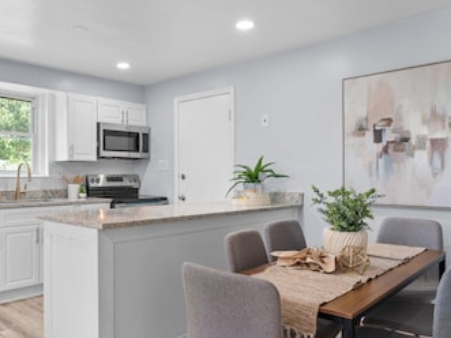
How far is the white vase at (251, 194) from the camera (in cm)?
377.1
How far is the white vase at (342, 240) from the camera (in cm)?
210.0
